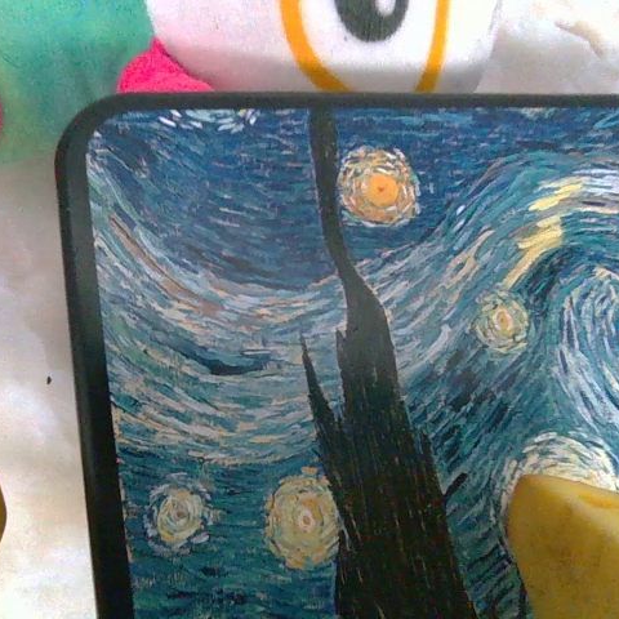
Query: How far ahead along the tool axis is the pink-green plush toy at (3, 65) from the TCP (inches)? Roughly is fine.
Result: 2 inches forward.
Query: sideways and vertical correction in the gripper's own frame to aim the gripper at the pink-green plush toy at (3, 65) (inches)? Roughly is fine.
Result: Move 2 inches to the left and 3 inches up.
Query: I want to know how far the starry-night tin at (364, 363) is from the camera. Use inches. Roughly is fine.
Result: Maybe 4 inches.
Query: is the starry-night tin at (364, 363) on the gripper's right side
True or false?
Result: true
